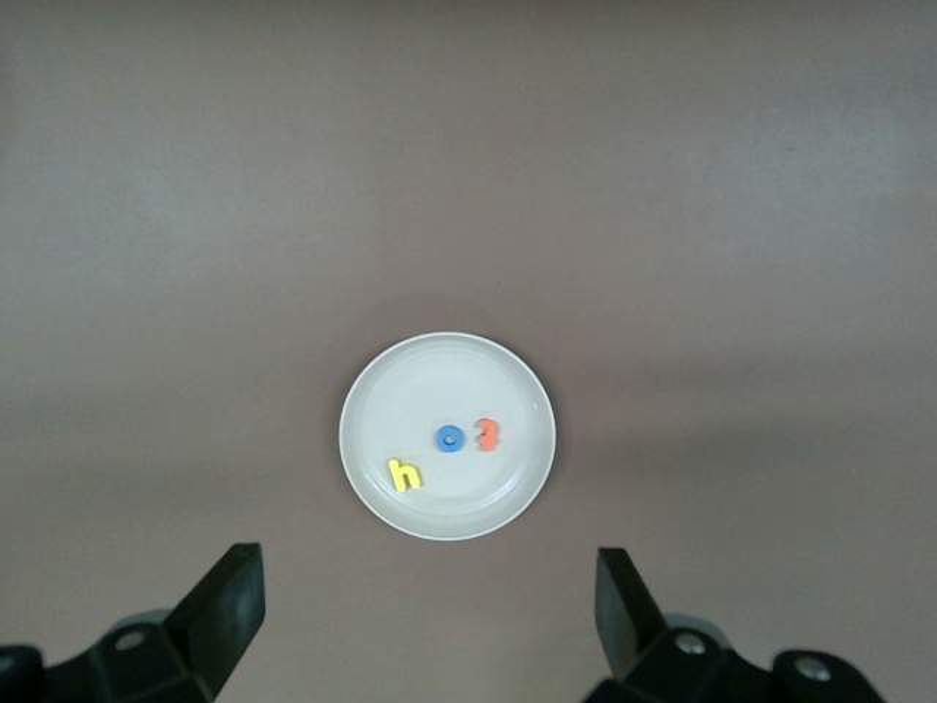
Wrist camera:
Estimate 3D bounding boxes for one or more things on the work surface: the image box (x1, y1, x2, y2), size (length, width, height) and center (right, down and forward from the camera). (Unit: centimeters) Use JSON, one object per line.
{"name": "white plate", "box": [340, 332, 556, 540], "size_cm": [19.4, 19.4, 1.7], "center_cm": [-1.9, 8.1, 53.6]}

